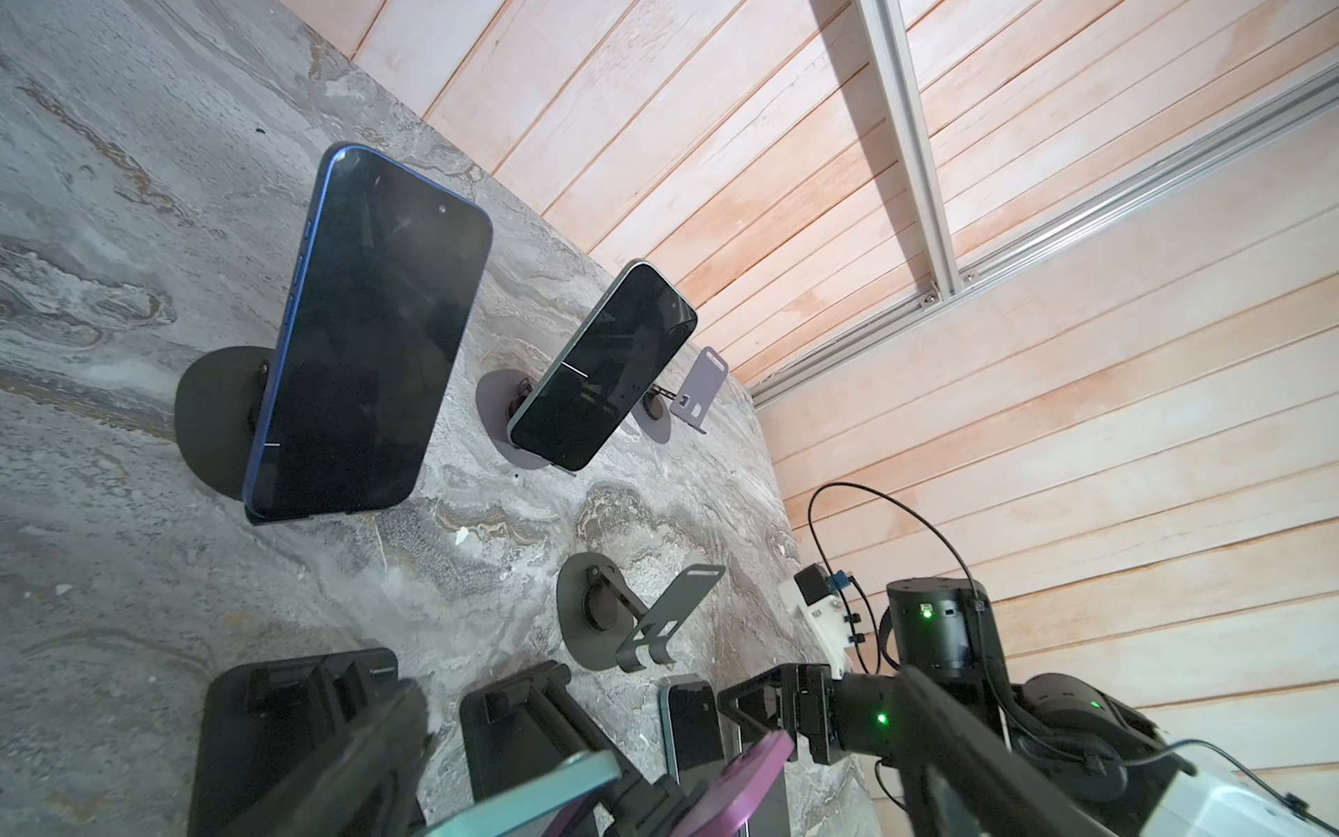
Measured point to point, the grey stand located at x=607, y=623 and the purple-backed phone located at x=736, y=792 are 18.4 centimetres apart.
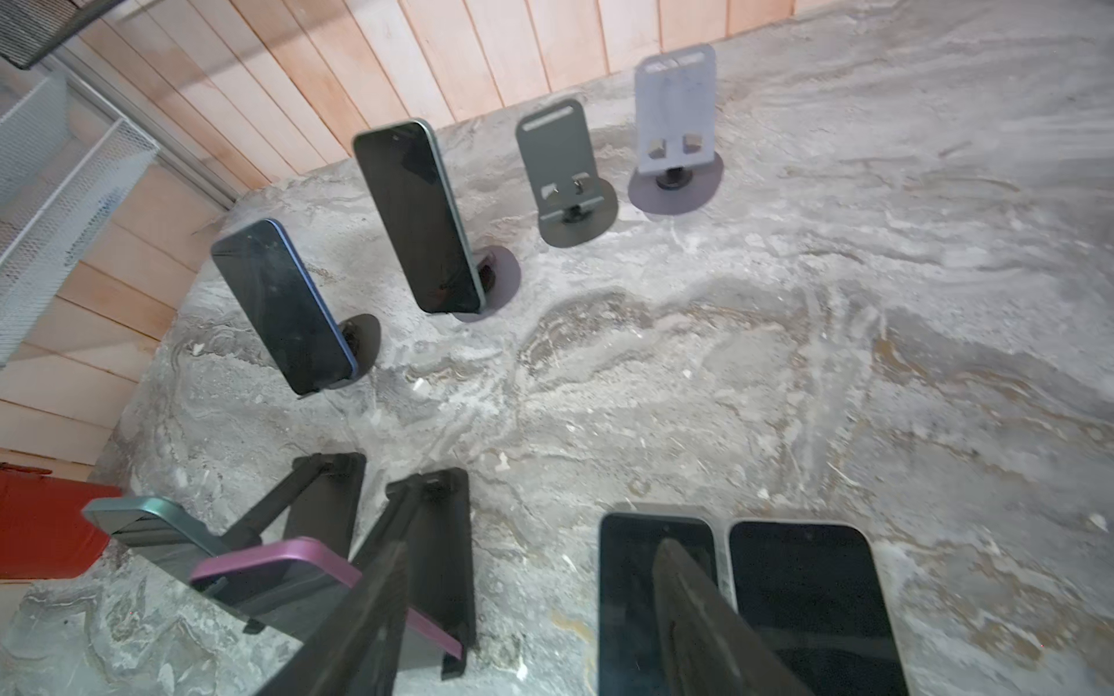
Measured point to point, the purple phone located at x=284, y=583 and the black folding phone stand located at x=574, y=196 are 31.7 centimetres apart.
